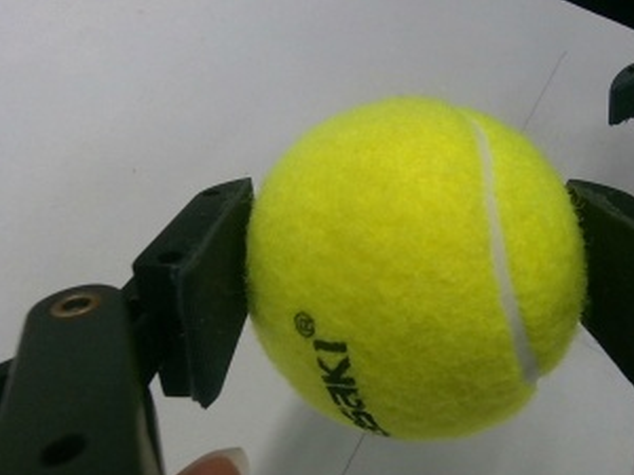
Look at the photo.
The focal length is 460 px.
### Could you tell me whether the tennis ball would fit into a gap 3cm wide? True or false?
false

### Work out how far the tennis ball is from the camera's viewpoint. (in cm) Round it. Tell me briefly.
About 7cm.

